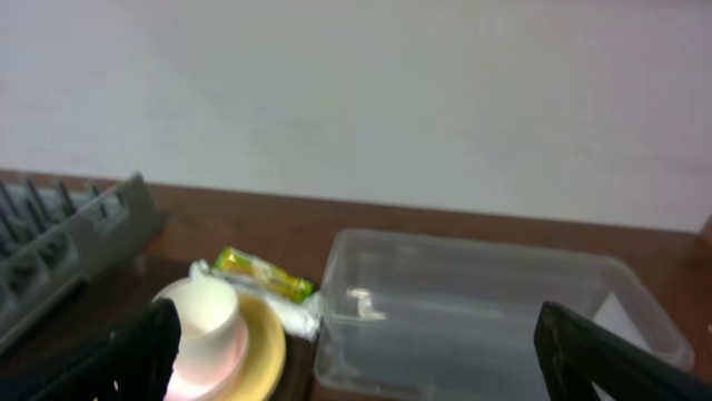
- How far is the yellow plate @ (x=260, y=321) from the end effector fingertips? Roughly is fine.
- The fingertips are 34 centimeters from the yellow plate @ (x=260, y=321).
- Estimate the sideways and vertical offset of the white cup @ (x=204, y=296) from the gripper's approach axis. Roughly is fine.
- To center the white cup @ (x=204, y=296) on the tool axis, the gripper moves 15 centimeters left and 16 centimeters down.
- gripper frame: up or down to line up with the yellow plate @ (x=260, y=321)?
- In the tool frame, the vertical direction toward the yellow plate @ (x=260, y=321) is down.
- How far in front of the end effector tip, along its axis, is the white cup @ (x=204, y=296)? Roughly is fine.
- About 21 centimeters, forward only.
